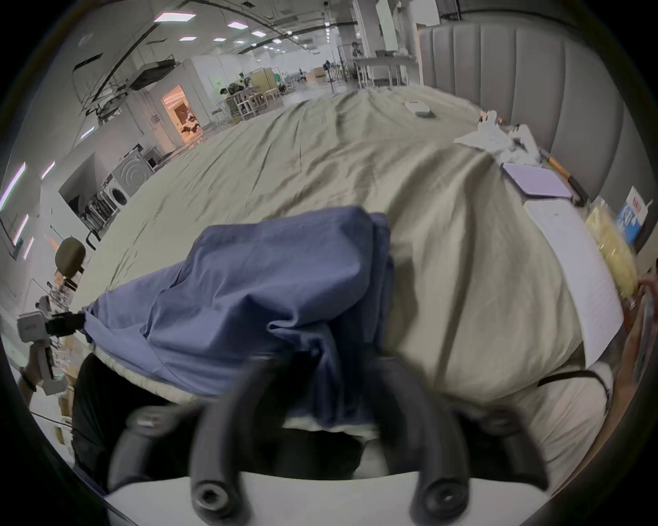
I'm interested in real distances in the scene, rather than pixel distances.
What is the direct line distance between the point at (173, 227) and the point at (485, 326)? Around 47.8 cm, point to point.
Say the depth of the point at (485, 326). Maybe 11.5 cm.
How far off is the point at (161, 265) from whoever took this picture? 24.1 cm from the camera.
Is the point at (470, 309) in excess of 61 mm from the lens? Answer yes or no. yes
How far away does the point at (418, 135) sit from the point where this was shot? Around 29.3 cm.
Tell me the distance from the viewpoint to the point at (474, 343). 11.1 cm or so.
